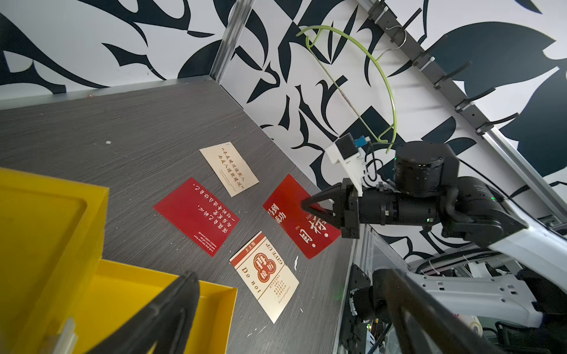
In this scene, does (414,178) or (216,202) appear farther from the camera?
(216,202)

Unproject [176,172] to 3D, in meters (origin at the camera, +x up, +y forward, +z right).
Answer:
(-0.004, 0.433, -0.247)

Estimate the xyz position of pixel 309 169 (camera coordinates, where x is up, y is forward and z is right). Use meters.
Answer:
(0.003, 0.782, 0.081)

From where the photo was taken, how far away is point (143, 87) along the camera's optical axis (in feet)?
1.725

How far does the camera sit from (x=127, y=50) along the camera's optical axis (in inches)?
17.71

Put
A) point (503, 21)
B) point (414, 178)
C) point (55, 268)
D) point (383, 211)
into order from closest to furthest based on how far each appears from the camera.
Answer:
1. point (55, 268)
2. point (414, 178)
3. point (383, 211)
4. point (503, 21)

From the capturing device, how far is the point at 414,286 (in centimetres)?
7.5

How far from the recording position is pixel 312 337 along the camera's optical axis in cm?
41.3

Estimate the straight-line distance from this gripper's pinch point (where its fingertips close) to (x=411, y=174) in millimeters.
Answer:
233

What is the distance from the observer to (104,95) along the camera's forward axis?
430 millimetres

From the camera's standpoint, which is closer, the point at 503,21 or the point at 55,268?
the point at 55,268

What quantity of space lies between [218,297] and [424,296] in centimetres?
34.3

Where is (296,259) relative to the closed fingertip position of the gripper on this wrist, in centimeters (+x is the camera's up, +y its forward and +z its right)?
(-15.9, 40.1, 2.1)

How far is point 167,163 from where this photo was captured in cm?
43.2

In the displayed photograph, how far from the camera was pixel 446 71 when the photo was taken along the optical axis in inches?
19.42

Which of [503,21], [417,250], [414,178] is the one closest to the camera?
[414,178]

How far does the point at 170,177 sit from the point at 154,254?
149 millimetres

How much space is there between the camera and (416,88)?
0.539m

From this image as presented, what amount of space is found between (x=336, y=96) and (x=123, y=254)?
62.1cm

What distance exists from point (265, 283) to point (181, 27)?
628 mm

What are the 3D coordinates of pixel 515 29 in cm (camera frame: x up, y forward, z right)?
(28.2, 42.0, 48.4)

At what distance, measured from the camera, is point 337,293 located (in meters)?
0.513

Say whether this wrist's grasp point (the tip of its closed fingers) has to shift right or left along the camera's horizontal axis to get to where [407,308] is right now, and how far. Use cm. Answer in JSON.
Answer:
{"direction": "right", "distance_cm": 4.4}

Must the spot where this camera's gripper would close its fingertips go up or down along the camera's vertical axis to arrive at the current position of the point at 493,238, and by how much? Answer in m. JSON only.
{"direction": "down", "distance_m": 0.037}

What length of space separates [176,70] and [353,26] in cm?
52.7

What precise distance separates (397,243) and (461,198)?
1.929 feet

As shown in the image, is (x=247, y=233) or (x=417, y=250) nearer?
(x=247, y=233)
